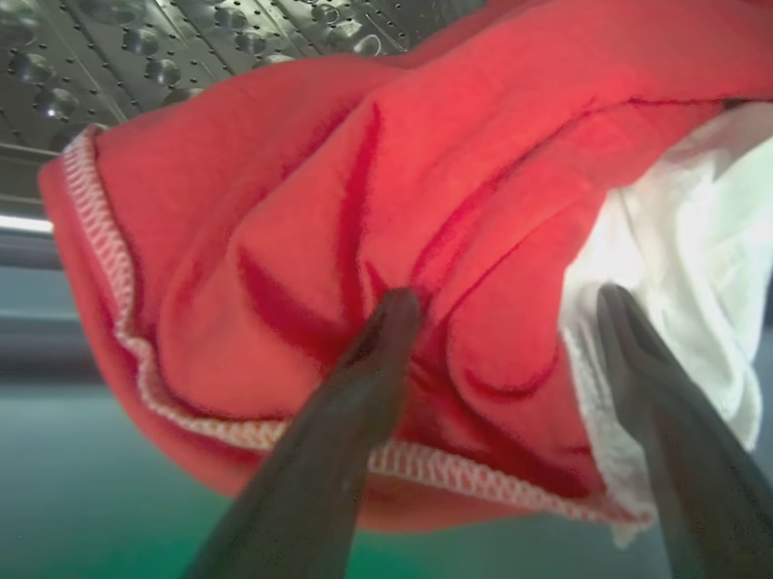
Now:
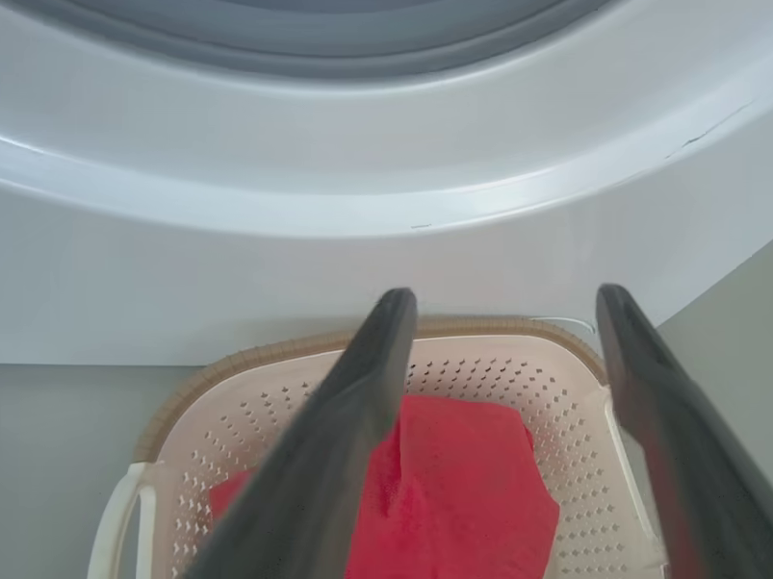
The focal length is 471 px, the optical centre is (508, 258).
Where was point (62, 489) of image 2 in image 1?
out of view
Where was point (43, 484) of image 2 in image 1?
out of view
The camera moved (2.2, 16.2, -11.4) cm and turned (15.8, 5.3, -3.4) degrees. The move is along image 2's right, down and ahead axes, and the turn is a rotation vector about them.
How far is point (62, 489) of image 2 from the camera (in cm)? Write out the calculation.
Match in image 1: out of view, so can't triangulate
Depth ≈ 31.2 cm
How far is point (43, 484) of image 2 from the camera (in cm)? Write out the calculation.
Match in image 1: out of view, so can't triangulate
Depth ≈ 31.0 cm
